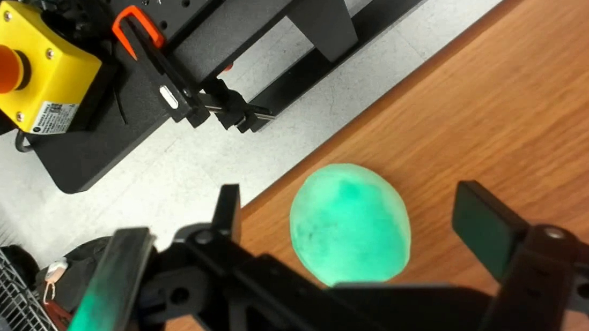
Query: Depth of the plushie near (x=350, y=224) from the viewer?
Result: 21.2 cm, roughly.
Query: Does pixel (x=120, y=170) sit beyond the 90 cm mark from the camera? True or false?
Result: True
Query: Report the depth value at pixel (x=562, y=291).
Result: Somewhere near 8.9 cm.
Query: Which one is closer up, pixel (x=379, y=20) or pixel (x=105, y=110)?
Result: pixel (x=105, y=110)
